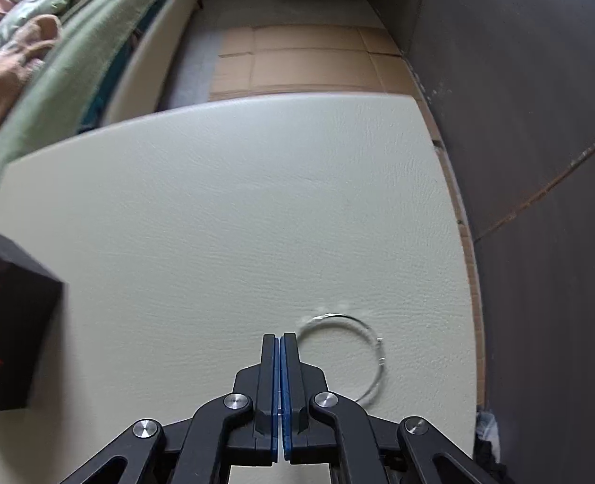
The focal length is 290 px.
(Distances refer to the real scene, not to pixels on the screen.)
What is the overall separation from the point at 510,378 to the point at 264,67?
1.108 metres

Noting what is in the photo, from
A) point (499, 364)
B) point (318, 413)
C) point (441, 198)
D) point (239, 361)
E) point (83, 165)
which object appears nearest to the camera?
point (318, 413)

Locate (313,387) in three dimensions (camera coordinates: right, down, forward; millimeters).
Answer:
(6, 45, 83)

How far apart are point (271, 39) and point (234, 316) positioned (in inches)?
44.91

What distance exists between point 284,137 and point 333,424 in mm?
177

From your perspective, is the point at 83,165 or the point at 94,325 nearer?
the point at 94,325

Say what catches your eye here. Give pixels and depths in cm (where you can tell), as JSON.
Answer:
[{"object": "cream table", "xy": [224, 209], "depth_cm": 17.6}, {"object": "thin silver bangle", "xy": [365, 355]}, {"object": "box", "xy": [6, 322]}]

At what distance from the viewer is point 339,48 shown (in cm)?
90.2

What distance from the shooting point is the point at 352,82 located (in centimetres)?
82.4

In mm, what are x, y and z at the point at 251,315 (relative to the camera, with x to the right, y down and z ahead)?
(-25, 40, 153)

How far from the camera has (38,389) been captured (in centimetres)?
13.0

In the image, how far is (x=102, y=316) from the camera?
0.153 m

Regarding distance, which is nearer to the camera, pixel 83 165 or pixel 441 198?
pixel 441 198

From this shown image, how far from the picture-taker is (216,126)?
0.657 ft

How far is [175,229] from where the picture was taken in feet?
0.565

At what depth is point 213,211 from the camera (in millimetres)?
175

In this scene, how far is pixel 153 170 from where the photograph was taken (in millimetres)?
189

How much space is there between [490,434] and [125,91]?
1097mm
